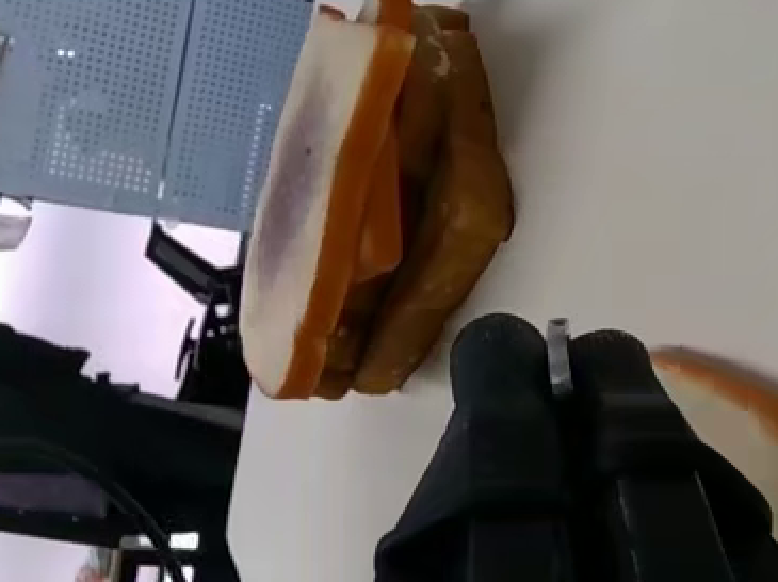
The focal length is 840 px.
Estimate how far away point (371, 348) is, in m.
0.31
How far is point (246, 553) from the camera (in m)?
0.60
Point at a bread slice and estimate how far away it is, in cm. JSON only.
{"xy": [350, 73], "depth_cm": 25.6}
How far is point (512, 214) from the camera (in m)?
0.27
